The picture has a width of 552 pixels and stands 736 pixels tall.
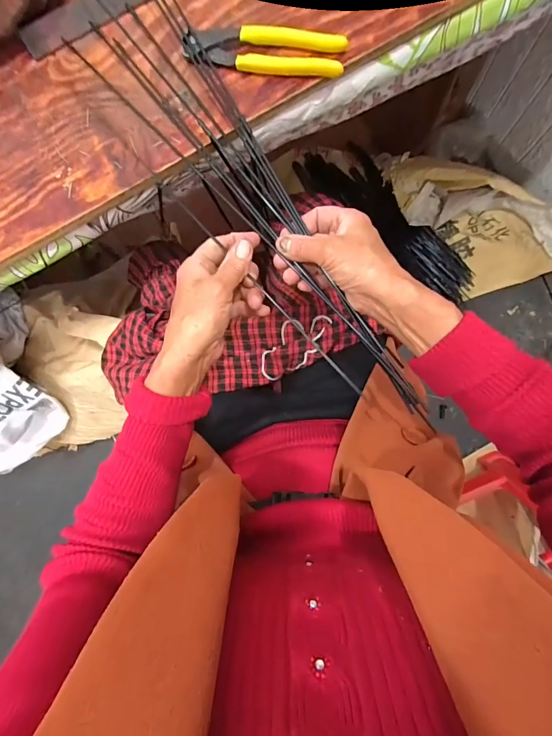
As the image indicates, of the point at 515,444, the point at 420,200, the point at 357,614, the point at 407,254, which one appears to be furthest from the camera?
the point at 407,254

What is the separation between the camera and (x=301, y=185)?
1.170m

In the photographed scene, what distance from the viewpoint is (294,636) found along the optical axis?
0.178 m

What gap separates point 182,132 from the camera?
0.367 m

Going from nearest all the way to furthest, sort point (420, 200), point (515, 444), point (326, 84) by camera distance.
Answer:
point (515, 444) → point (326, 84) → point (420, 200)

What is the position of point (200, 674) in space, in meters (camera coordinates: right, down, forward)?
(-0.031, 0.126, 0.143)

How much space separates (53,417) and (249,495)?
78.8 cm

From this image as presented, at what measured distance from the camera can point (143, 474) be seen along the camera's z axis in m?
0.315

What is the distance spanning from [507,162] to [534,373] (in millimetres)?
1044

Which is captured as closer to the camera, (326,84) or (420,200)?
(326,84)

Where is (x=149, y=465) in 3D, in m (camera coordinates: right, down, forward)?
(-0.115, 0.088, 0.316)

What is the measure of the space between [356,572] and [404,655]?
5.0cm

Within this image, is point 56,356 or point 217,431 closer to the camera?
point 217,431

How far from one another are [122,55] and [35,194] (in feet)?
0.577

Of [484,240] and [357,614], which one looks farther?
[484,240]

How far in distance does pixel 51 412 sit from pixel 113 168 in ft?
2.387

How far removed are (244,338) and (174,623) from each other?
13.79 inches

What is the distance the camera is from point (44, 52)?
384mm

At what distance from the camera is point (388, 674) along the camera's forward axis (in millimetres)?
161

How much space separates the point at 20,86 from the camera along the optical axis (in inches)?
15.59

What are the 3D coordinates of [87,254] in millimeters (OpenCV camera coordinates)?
(-652, -394, 1204)

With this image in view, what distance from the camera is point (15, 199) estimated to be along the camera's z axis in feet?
1.281

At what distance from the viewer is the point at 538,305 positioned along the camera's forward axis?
101.9 cm
